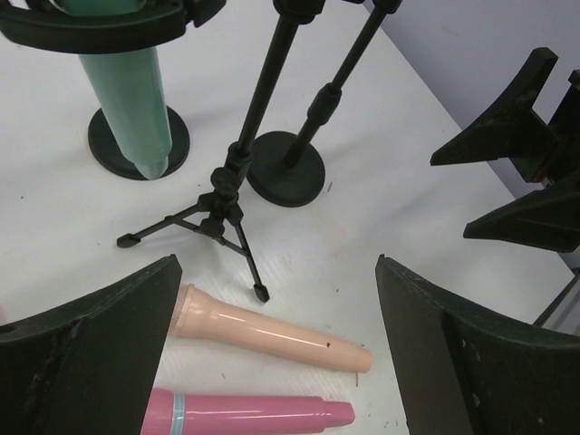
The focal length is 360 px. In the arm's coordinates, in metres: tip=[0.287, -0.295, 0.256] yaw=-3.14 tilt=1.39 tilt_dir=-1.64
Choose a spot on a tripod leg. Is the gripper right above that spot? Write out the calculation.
Tripod leg: pixel (128, 240)
Where the gripper would land: (201, 351)
Gap right in the picture: about -0.086 m
Gap up in the picture: about 0.096 m
Picture right, in the arm's axes = (cos(yaw), sin(yaw)) = (cos(-3.14), sin(-3.14)) = (-1.000, -0.002)
Picture up, in the arm's axes = (-sin(yaw), cos(yaw)) = (0.002, -1.000)
Move = gap right * picture right + gap up * picture up = -0.086 * (-1.000, -0.002) + 0.096 * (0.002, -1.000) = (0.086, -0.096) m
Goal = tip + move = (0.287, -0.295) + (0.086, -0.096) = (0.373, -0.391) m
Distance to move = sqrt(0.086^2 + (-0.096)^2) = 0.129 m
Lined up (within 0.02 m)? 0.129 >= 0.02, so no
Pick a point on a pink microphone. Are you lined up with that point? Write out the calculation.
Pink microphone: pixel (174, 412)
Where the gripper would land: (201, 351)
Gap right in the picture: about -0.020 m
Gap up in the picture: about -0.054 m
Picture right, in the arm's axes = (cos(yaw), sin(yaw)) = (cos(-3.14), sin(-3.14)) = (-1.000, -0.002)
Picture up, in the arm's axes = (-sin(yaw), cos(yaw)) = (0.002, -1.000)
Move = gap right * picture right + gap up * picture up = -0.020 * (-1.000, -0.002) + (-0.054) * (0.002, -1.000) = (0.020, 0.054) m
Goal = tip + move = (0.287, -0.295) + (0.020, 0.054) = (0.307, -0.241) m
Distance to move = sqrt(0.020^2 + 0.054^2) = 0.058 m
Lined up (within 0.02 m)? 0.058 >= 0.02, so no
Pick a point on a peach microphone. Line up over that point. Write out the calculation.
Peach microphone: pixel (200, 316)
Where the gripper would land: (201, 351)
Gap right in the picture: about -0.009 m
Gap up in the picture: about 0.023 m
Picture right, in the arm's axes = (cos(yaw), sin(yaw)) = (cos(-3.14), sin(-3.14)) = (-1.000, -0.002)
Picture up, in the arm's axes = (-sin(yaw), cos(yaw)) = (0.002, -1.000)
Move = gap right * picture right + gap up * picture up = -0.009 * (-1.000, -0.002) + 0.023 * (0.002, -1.000) = (0.009, -0.023) m
Goal = tip + move = (0.287, -0.295) + (0.009, -0.023) = (0.296, -0.318) m
Distance to move = sqrt(0.009^2 + (-0.023)^2) = 0.025 m
Lined up already (within 0.02 m)? 0.025 >= 0.02, so no
